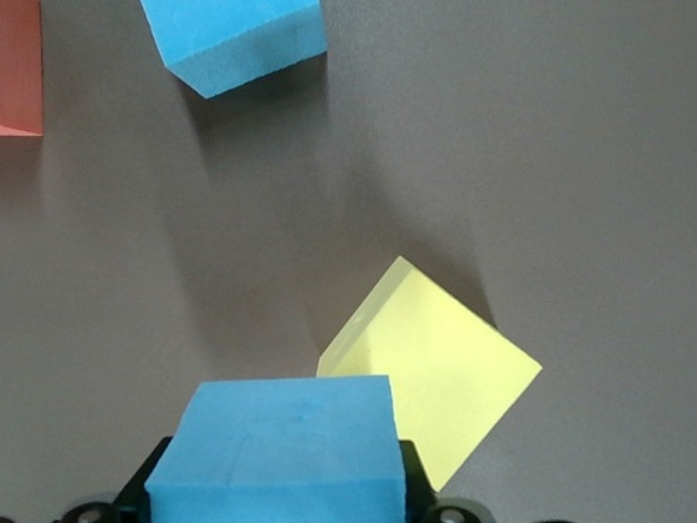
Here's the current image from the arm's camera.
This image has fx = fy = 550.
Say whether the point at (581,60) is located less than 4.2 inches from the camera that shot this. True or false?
False
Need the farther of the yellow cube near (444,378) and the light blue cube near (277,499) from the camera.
The yellow cube
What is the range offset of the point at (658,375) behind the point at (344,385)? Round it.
4 inches
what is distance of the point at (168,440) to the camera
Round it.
6 inches
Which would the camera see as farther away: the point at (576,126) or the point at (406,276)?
The point at (576,126)
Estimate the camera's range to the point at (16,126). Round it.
9 inches
